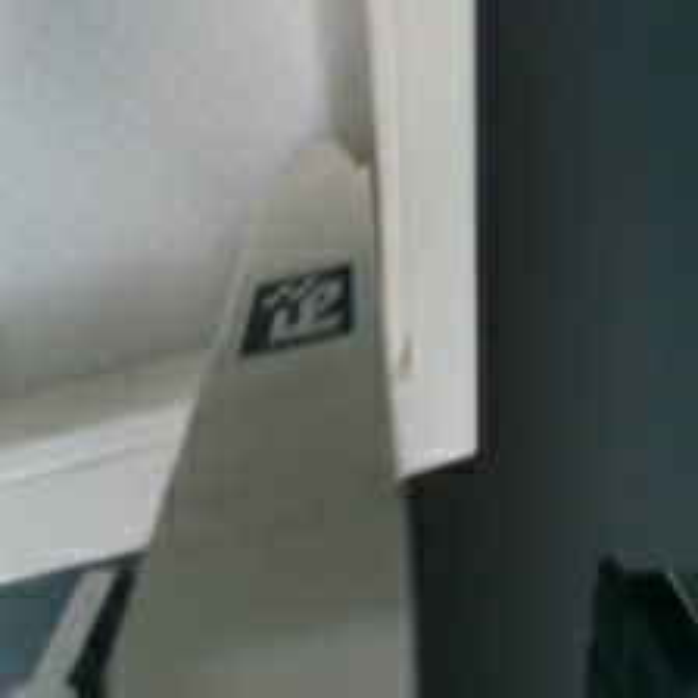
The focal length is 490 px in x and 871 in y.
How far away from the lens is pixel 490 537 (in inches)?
8.29

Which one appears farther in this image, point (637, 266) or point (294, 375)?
point (637, 266)

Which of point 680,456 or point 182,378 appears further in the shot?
point 680,456

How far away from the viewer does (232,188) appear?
0.17m

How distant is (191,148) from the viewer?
16.5 cm

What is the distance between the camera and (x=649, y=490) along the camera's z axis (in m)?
0.21

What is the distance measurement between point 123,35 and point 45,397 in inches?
3.06

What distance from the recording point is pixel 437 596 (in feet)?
0.71

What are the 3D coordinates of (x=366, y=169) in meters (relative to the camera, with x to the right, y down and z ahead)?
(0.004, -0.032, 0.159)

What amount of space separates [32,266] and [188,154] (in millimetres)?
60

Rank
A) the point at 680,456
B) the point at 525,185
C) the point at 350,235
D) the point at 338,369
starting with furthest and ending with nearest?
the point at 680,456, the point at 525,185, the point at 350,235, the point at 338,369

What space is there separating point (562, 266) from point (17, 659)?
0.793 feet

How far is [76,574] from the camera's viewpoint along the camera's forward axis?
0.658ft

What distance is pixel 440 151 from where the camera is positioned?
0.14 meters

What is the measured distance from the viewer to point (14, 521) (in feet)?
0.54

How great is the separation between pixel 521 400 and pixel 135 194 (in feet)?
0.49

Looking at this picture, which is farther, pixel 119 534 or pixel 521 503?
pixel 521 503

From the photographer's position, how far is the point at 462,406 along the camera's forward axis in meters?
0.17

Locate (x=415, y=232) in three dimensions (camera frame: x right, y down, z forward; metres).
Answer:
(0.019, -0.019, 0.150)

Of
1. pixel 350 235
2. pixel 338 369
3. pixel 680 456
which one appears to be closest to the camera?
pixel 338 369

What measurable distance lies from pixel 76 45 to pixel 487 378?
0.516 feet

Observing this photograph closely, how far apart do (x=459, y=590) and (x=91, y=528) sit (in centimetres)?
14.6

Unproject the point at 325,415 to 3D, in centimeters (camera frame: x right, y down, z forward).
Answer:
(-0.4, 0.6, 7.4)
